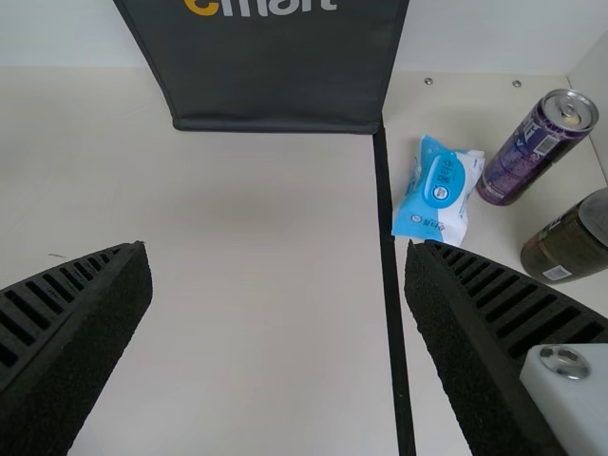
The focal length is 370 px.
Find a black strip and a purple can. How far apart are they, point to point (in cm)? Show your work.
Black strip: at (385, 249), depth ≈ 47.1 cm
Purple can: at (562, 119), depth ≈ 37.4 cm
Gap in the image plane ≈ 21.1 cm
Depth gap = 47.1 - 37.4 = 9.7 cm
Straight-line distance = √(gap in the image plane² + depth gap²) = √(21.1² + 9.7²) = 23.2 cm
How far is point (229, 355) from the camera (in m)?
0.41
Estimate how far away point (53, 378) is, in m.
0.07
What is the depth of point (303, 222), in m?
0.49
